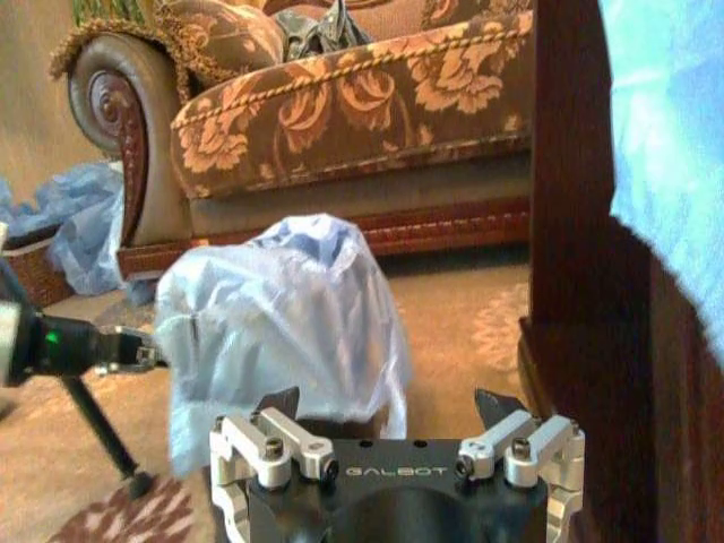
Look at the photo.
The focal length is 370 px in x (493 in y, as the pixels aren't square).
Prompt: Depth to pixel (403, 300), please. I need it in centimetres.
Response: Maybe 95.0 centimetres.

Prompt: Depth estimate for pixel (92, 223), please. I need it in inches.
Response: I'd estimate 56.1 inches.

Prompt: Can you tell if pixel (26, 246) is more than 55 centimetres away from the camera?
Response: Yes

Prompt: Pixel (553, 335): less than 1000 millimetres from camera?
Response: Yes

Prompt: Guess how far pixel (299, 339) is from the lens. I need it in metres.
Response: About 0.328 metres from the camera.

